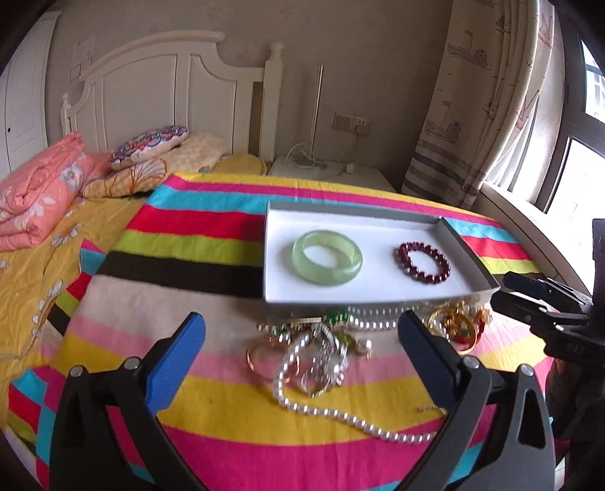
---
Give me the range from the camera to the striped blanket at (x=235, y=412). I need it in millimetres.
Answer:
approximately 130 mm
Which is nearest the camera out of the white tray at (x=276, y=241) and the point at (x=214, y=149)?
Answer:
the white tray at (x=276, y=241)
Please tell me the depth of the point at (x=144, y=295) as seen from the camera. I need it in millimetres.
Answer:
approximately 194 mm
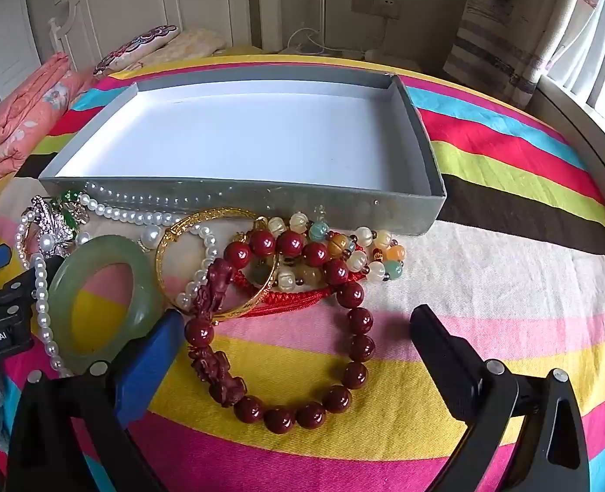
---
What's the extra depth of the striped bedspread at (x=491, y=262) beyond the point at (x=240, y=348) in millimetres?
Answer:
approximately 22 mm
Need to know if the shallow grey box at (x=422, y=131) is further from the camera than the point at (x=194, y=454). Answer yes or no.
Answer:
yes
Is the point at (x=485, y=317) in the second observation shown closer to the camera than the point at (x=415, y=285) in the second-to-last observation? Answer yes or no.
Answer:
yes
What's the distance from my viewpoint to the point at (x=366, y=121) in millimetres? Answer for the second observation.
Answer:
approximately 204 mm
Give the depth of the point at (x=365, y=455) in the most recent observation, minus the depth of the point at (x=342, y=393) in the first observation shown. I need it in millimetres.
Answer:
-69 mm
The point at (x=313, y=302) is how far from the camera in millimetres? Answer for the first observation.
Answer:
approximately 179 mm
